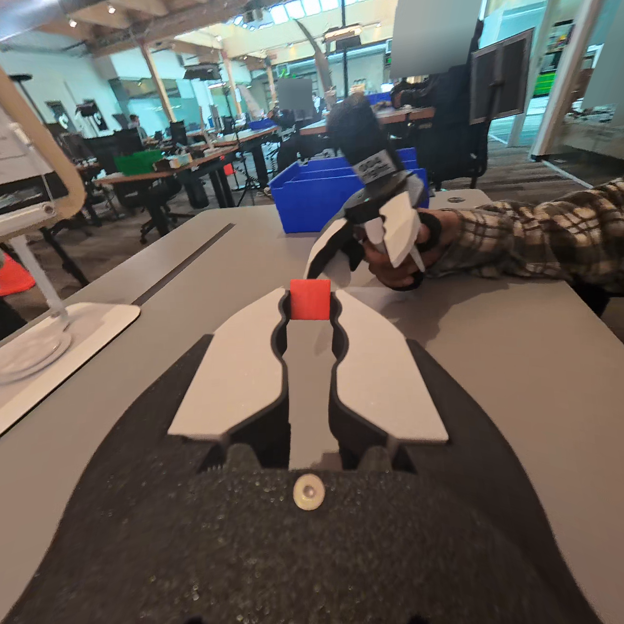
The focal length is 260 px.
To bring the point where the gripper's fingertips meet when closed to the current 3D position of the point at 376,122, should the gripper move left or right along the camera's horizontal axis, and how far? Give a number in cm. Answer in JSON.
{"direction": "right", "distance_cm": 6.0}

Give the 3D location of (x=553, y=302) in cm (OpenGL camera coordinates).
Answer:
(26.8, 1.0, -29.0)

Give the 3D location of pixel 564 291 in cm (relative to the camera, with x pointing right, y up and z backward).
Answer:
(29.1, 2.4, -30.2)

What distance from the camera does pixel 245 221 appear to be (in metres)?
0.671

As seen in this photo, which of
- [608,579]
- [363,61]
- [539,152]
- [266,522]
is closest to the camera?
[266,522]

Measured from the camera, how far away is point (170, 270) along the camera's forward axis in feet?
1.640

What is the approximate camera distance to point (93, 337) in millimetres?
355

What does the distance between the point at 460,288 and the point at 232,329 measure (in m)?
0.324

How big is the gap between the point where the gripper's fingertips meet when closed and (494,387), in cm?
18.8

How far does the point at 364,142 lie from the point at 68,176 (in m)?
0.374

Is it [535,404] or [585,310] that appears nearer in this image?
[535,404]

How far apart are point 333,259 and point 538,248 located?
255 mm

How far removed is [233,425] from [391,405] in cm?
4.1

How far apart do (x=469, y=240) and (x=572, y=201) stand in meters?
0.145

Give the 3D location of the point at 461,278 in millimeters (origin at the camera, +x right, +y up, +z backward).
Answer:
(200, 44, -349)

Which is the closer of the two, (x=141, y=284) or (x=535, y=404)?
(x=535, y=404)

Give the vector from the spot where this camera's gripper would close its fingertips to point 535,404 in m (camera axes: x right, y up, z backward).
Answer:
(0.176, -0.082, -0.062)

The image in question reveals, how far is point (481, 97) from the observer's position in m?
1.359

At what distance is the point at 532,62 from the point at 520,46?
363.0 cm

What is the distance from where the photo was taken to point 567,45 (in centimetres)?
269.9

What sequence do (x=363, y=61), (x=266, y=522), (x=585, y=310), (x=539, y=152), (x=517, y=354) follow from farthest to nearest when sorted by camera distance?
(x=363, y=61), (x=539, y=152), (x=585, y=310), (x=517, y=354), (x=266, y=522)

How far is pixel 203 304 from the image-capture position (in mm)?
390

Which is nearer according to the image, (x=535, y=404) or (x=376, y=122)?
(x=535, y=404)

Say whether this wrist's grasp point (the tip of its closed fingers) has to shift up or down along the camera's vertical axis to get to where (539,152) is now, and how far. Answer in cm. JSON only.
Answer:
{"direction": "up", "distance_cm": 193.8}

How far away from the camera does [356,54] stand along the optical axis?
16.346 feet

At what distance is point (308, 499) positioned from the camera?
52 mm

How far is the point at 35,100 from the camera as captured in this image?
4831 millimetres
